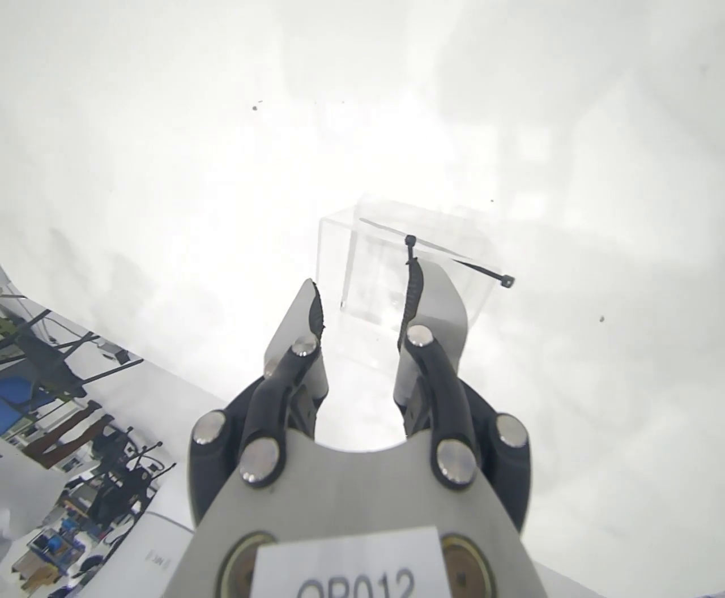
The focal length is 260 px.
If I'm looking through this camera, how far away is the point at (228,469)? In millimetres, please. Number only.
61
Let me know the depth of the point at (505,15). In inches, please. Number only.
4.1
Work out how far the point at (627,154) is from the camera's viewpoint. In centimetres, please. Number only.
11.3
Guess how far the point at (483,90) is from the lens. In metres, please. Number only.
0.118
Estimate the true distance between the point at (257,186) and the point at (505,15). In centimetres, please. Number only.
16.7
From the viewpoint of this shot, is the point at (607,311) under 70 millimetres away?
No.
